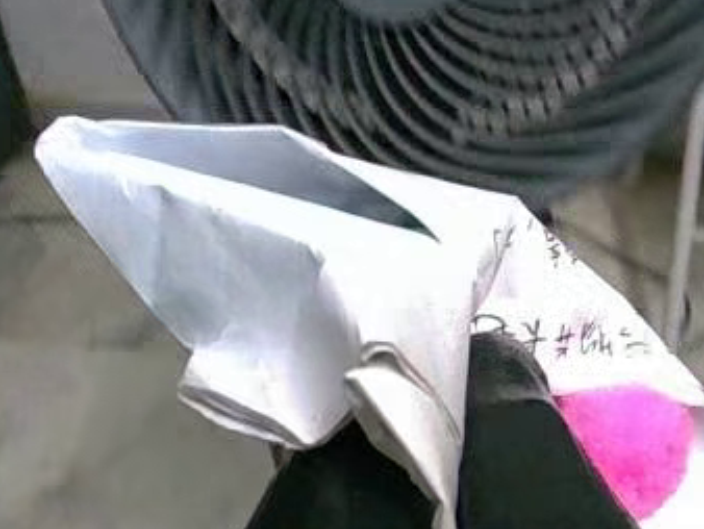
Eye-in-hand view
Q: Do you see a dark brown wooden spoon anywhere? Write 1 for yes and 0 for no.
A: 0
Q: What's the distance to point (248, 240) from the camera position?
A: around 7.8 cm
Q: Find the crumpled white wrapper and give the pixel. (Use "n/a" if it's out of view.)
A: (344, 292)
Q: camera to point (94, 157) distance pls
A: around 8.8 cm
